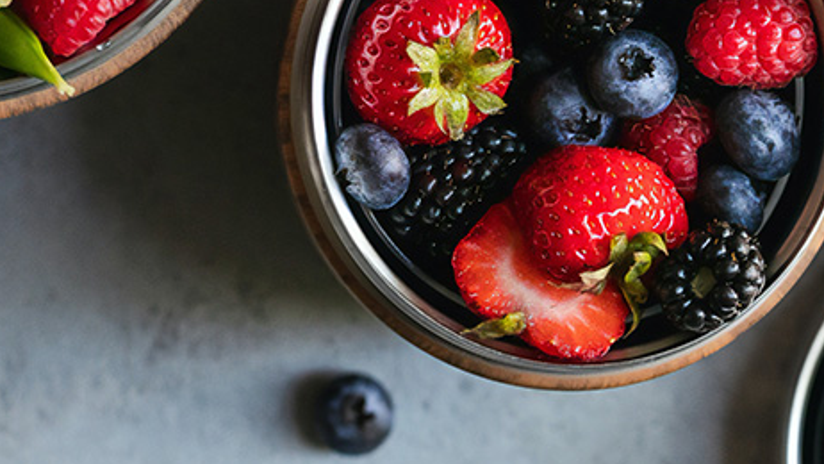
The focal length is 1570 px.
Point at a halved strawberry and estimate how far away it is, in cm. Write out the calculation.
Pixel: (532, 295)
Endpoints: (461, 243), (609, 347)
Size in the image = √((609 - 461)² + (347 - 243)²) = 181 px
Physical size ≈ 3.3 cm
Depth = focal length · physical size / size in the image = 1570 · 3.3 / 181 = 28.6 cm
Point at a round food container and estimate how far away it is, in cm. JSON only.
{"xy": [330, 107], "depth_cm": 29.1}
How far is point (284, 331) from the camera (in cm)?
34.5
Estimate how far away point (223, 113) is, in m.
0.342
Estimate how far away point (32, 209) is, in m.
0.341
